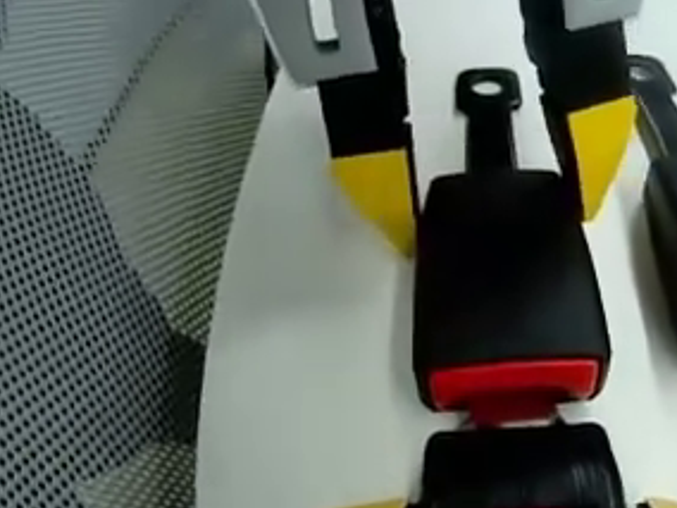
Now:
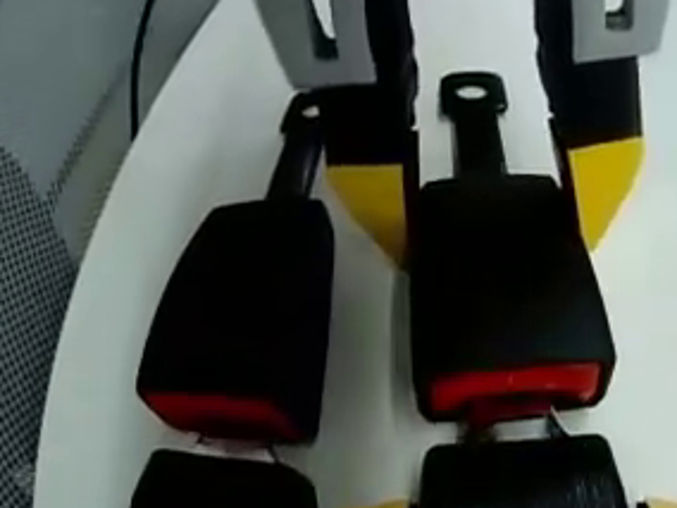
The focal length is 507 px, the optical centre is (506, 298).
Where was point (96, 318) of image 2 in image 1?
[258, 305]
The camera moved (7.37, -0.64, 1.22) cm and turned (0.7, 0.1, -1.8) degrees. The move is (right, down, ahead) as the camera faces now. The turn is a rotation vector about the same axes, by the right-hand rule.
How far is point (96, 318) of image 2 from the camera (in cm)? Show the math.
In image 1: (258, 305)
Lens distortion: too large to triangulate
Depth: about 15.1 cm
